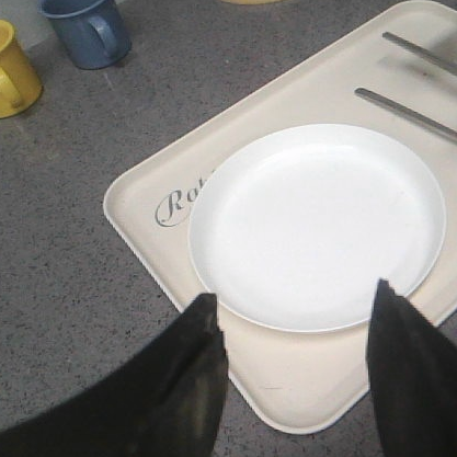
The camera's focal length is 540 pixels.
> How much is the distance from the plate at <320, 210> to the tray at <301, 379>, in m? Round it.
Roughly 0.13m in a straight line.
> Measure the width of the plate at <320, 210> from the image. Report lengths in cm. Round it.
Somewhere near 18cm.
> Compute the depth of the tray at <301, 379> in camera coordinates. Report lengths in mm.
About 329mm from the camera.
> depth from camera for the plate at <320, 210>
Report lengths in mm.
Approximately 405mm.
